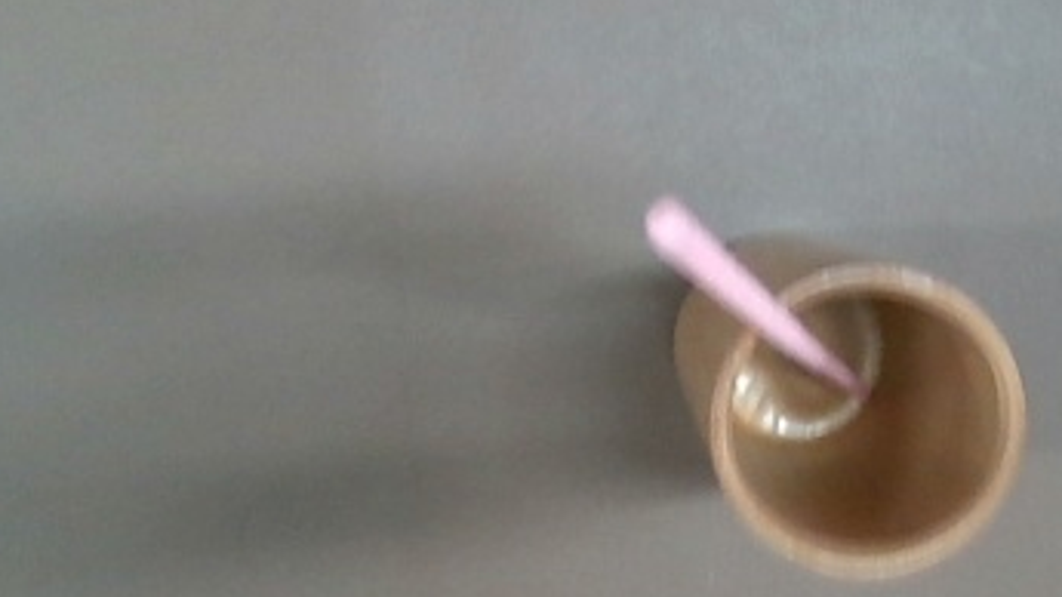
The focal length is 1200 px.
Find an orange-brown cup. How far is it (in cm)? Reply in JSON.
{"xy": [875, 487], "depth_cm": 37.6}
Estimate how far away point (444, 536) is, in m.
0.427
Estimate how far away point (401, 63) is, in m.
0.401
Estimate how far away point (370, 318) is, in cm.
41.4
